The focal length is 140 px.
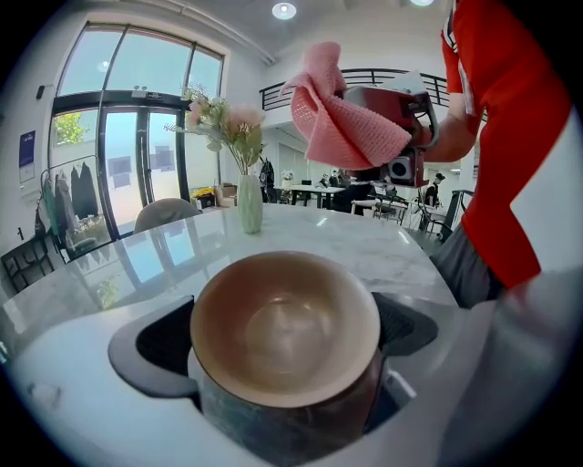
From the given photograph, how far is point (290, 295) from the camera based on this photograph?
13.0 cm

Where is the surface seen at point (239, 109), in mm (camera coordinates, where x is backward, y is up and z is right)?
(-216, 246, -97)

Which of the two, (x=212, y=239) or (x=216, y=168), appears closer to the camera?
(x=212, y=239)

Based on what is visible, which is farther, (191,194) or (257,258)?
(191,194)

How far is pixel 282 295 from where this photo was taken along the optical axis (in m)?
0.130

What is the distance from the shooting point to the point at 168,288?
145mm

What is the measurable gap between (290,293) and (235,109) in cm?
33.6

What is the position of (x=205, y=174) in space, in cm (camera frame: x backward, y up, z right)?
(-279.8, 131.7, -189.9)

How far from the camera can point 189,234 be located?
0.314 meters

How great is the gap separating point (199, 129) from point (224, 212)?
321 mm

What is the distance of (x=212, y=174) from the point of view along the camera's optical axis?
2.964 meters

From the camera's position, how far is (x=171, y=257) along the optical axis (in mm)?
215

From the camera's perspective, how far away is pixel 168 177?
6.890ft

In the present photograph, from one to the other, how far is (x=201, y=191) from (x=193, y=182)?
0.317 metres

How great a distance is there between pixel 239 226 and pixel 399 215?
3.792 m

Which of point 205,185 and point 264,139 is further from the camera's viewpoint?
point 264,139

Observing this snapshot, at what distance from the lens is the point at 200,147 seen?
2.505 m

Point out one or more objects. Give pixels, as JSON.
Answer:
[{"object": "bowl", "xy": [284, 326]}]
